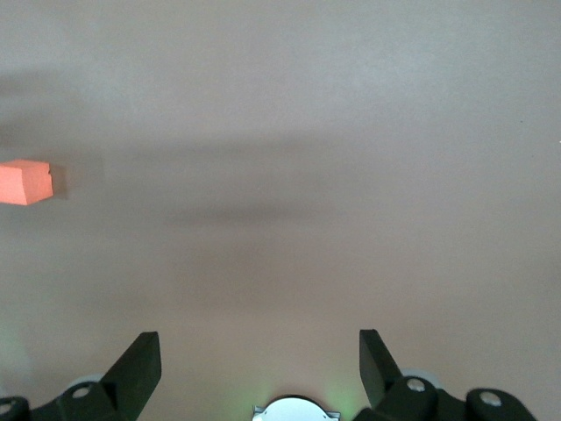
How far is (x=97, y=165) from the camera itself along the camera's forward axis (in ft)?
2.01

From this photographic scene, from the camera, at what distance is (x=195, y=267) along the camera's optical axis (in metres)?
0.65

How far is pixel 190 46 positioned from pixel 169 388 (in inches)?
27.82

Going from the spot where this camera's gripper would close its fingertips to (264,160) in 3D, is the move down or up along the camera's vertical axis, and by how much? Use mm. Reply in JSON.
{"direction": "up", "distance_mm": 145}

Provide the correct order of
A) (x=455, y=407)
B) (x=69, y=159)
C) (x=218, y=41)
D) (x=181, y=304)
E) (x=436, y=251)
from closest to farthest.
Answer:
1. (x=455, y=407)
2. (x=218, y=41)
3. (x=436, y=251)
4. (x=69, y=159)
5. (x=181, y=304)

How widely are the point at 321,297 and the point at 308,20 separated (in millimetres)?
465

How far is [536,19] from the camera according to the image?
458 mm

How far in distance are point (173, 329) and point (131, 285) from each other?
0.13 meters

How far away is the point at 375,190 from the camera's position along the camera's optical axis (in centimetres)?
56.0

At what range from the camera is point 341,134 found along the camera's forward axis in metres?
0.54

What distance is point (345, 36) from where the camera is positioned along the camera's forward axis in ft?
1.62

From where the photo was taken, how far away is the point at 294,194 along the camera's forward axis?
0.58 metres

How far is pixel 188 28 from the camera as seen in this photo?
1.704 ft

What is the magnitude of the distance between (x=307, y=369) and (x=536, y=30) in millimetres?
686

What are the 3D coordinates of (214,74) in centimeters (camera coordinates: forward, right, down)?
(53.6, -10.8, -21.8)

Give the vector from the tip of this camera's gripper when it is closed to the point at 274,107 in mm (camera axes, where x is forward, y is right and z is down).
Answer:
(376, -2, -226)

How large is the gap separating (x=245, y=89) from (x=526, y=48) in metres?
0.41

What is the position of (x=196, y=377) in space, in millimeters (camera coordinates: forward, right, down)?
(741, -189, 364)

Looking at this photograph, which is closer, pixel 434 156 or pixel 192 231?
pixel 434 156

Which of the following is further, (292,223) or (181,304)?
(181,304)

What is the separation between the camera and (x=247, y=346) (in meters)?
0.69

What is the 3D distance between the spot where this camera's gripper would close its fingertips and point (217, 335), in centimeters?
58.0

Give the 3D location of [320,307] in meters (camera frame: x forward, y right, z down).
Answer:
(0.643, 0.071, 0.181)

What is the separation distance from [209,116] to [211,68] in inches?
2.88

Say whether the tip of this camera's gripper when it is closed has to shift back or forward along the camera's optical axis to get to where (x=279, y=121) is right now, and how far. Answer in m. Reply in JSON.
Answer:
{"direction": "forward", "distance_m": 0.382}

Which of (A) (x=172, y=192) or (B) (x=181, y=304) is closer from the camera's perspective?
(A) (x=172, y=192)

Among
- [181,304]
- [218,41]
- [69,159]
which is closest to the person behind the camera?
[218,41]
